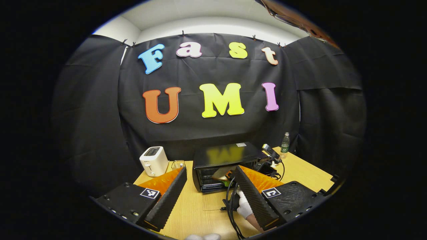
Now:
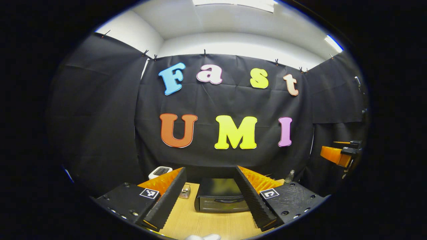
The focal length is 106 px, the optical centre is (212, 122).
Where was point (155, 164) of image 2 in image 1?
[145, 146]
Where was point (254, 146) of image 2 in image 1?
[242, 111]
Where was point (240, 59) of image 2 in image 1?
[218, 36]
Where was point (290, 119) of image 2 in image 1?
[273, 84]
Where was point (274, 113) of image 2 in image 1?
[256, 80]
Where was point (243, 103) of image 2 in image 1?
[224, 71]
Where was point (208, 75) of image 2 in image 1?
[187, 50]
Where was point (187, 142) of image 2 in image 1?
[174, 115]
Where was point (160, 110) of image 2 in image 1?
[142, 89]
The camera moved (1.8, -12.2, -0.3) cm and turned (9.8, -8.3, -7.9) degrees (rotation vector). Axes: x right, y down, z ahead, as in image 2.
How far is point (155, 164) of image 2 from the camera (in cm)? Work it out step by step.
Match in image 1: (145, 146)
Lens distortion: too large to triangulate
Estimated depth ~ 74.5 cm
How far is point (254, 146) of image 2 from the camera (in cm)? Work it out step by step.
Match in image 1: (242, 111)
Lens distortion: too large to triangulate
Estimated depth ~ 74.8 cm
